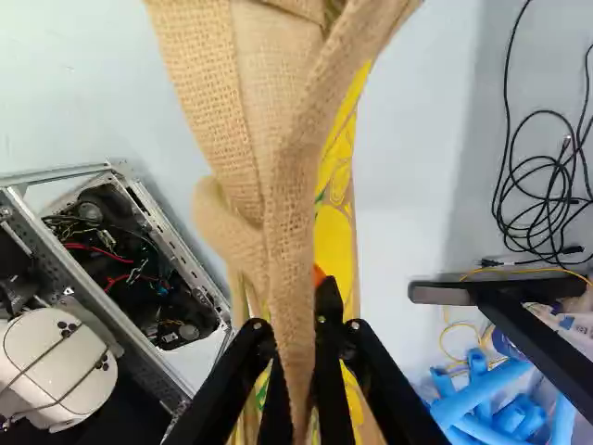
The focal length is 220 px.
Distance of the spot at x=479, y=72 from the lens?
about 0.515 metres

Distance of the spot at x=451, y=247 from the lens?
about 0.682 metres

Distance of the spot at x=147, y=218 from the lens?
about 0.551 metres

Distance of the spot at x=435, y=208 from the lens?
about 0.637 metres

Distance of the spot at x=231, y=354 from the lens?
about 0.108 metres

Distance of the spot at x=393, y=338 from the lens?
about 0.819 metres

